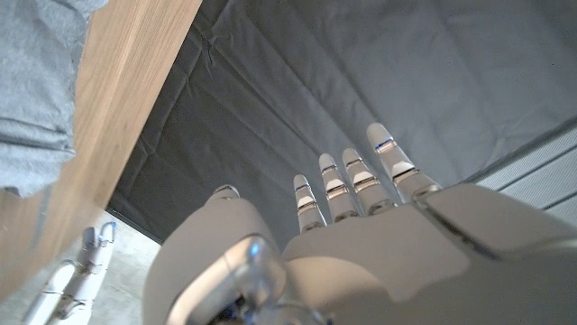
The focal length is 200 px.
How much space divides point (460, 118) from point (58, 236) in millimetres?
1240

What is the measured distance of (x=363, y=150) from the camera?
0.583m

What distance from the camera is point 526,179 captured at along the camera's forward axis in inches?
21.67

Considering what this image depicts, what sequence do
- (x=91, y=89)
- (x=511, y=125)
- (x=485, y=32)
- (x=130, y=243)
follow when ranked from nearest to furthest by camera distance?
(x=91, y=89) → (x=485, y=32) → (x=511, y=125) → (x=130, y=243)

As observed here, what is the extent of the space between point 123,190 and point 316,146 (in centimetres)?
75.3

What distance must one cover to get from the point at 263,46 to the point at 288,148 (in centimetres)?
25.5

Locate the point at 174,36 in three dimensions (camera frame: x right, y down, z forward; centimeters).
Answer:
(-27.4, -29.6, 47.5)

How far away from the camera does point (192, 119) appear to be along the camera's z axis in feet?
1.983

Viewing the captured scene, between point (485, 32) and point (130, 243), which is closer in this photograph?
point (485, 32)

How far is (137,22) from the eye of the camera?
1.184 feet

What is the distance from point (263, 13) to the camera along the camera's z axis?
0.470 meters

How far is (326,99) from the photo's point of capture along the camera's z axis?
534 millimetres

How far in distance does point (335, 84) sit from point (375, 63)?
101 millimetres

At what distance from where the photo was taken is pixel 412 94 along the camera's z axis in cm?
50.7

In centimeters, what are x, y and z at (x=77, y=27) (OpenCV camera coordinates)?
(-28.1, -17.6, 26.5)

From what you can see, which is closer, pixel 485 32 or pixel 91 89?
pixel 91 89

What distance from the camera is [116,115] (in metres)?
0.482

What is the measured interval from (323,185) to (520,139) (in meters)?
0.528

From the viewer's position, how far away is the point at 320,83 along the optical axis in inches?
20.44

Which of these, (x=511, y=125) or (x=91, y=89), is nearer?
(x=91, y=89)

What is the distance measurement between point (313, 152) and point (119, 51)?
477mm

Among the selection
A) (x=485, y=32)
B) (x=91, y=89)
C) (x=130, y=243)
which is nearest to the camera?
(x=91, y=89)

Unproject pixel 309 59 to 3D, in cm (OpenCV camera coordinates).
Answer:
(5.0, -25.9, 49.8)
